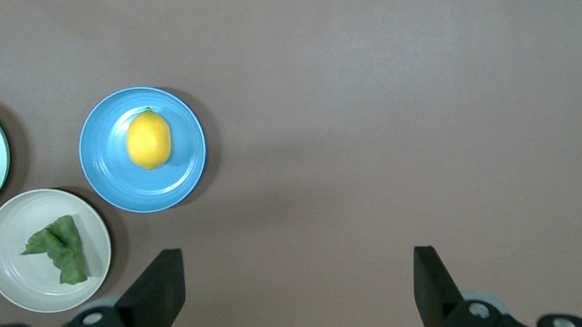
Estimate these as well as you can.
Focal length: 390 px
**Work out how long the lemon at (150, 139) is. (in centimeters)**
8.8

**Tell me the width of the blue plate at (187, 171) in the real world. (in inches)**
7.7

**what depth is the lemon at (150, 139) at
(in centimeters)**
56.8

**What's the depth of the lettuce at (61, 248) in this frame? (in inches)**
24.0

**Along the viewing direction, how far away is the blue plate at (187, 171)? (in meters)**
0.622

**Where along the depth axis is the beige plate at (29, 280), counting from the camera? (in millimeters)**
623

